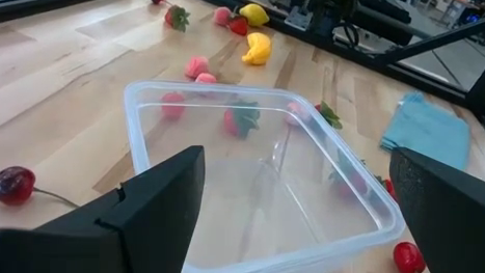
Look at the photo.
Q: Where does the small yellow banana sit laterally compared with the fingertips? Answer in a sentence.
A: Seen from the wrist camera, the small yellow banana is offset from the fingertips by 2.9 cm left.
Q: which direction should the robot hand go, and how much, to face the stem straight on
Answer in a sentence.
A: Aiming the tool tip at the stem without moving forward requires 16.5 cm left and 9.4 cm down.
